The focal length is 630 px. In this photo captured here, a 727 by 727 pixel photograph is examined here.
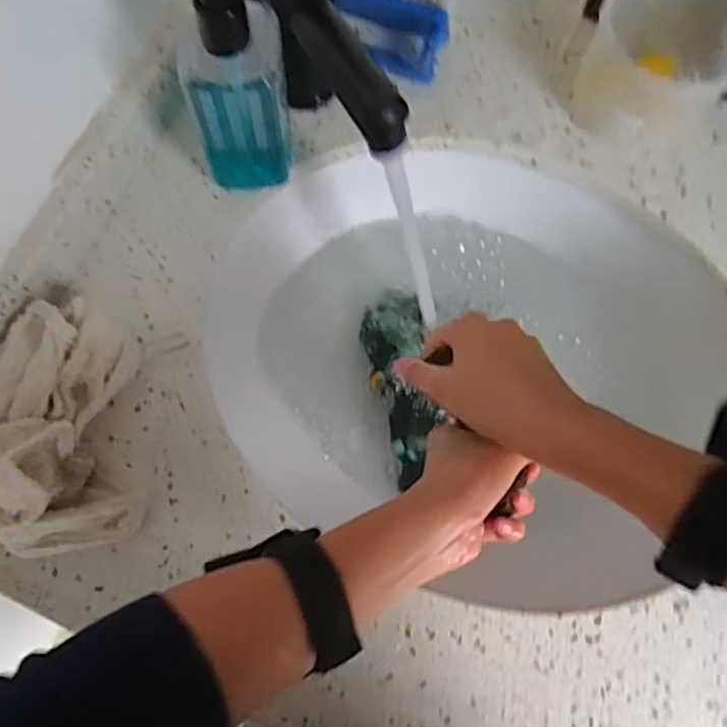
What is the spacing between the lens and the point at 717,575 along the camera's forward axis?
0.28 m

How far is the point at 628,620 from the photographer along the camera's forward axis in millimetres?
406

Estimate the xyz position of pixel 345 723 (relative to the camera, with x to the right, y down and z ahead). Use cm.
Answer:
(-1.2, 22.3, 38.2)

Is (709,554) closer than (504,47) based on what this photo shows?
Yes

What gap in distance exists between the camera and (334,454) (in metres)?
0.52

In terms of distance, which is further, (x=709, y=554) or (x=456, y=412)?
(x=456, y=412)

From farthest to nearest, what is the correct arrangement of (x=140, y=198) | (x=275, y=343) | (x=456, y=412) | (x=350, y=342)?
(x=350, y=342), (x=275, y=343), (x=140, y=198), (x=456, y=412)

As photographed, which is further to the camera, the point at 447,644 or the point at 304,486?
the point at 304,486

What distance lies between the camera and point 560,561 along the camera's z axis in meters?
0.63

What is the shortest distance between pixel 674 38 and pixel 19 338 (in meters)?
0.51

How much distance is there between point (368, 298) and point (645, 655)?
36.3 cm

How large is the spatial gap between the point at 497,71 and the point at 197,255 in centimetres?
27.8

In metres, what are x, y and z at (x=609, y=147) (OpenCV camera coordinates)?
(0.181, -0.160, 0.487)

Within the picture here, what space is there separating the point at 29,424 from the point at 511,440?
0.938 ft

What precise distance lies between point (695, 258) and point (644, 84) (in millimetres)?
130

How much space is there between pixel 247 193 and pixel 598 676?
408 millimetres

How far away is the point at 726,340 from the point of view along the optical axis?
1.544 ft

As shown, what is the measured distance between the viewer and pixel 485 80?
51.0cm

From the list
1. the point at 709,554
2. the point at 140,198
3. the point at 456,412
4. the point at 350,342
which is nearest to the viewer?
the point at 709,554

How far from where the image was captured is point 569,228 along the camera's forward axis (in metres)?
0.54

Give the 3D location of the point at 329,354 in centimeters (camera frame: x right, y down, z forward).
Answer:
(-3.2, -0.8, 57.4)

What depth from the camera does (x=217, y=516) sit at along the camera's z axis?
0.41 meters

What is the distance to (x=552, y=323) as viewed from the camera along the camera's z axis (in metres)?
0.56
